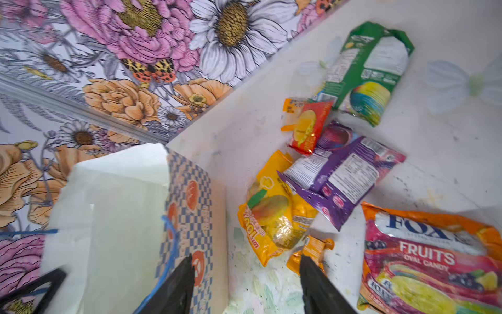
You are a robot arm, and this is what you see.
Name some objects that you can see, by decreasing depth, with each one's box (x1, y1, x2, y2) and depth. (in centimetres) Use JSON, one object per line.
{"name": "orange candy wrapper", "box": [281, 99, 333, 155], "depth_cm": 33.9}
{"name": "yellow mango candy wrapper", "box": [238, 150, 317, 267], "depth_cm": 32.5}
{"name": "green candy wrapper", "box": [312, 22, 414, 127], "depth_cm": 30.3}
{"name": "purple candy wrapper", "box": [279, 122, 406, 231], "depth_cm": 27.6}

